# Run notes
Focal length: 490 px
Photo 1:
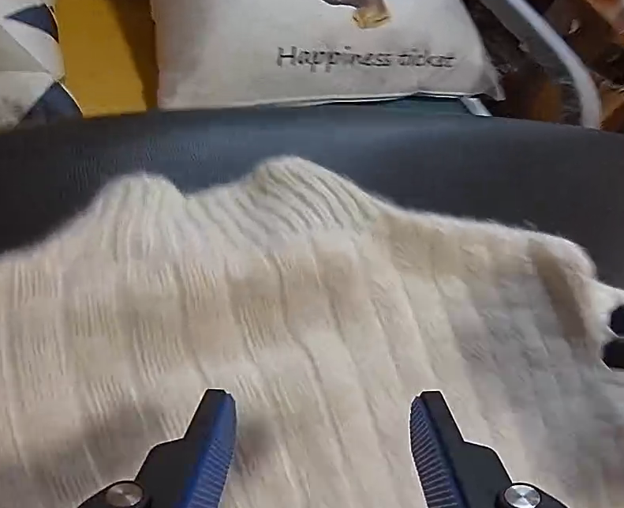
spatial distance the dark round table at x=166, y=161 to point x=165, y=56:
32.3 centimetres
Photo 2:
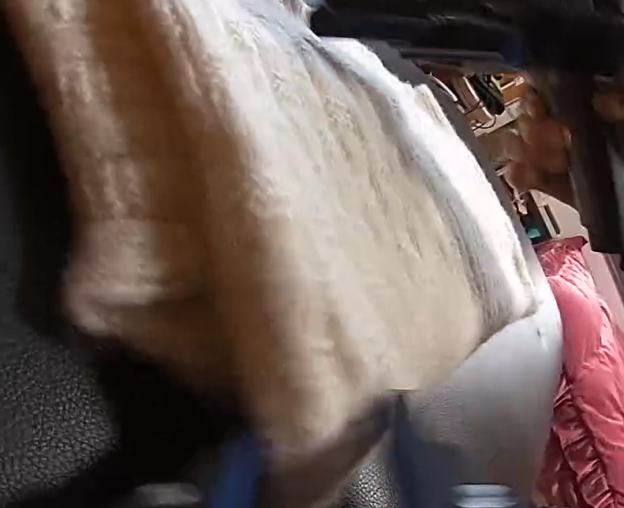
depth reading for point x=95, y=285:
10.8 centimetres
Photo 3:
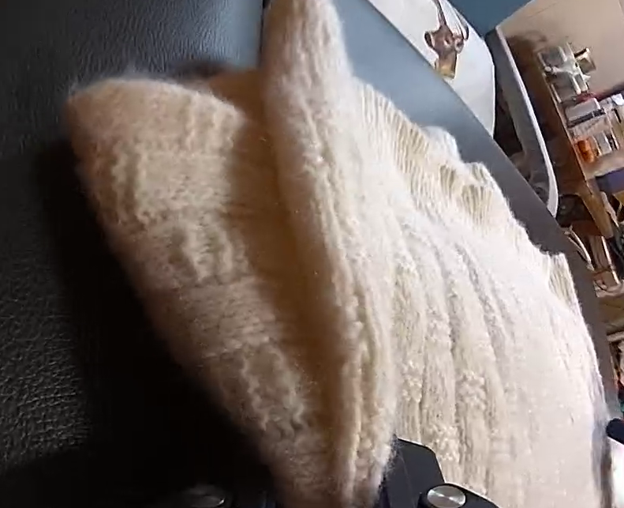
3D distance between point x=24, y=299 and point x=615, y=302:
319.7 centimetres
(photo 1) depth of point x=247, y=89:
52.0 centimetres
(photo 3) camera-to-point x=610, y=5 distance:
115.6 centimetres
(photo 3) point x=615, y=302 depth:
260.7 centimetres
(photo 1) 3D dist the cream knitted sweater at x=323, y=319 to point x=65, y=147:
15.6 centimetres
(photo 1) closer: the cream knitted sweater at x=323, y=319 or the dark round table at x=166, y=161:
the cream knitted sweater
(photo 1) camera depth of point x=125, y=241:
17.6 centimetres
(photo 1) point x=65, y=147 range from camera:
22.2 centimetres
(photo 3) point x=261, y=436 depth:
8.8 centimetres
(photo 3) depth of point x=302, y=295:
10.1 centimetres
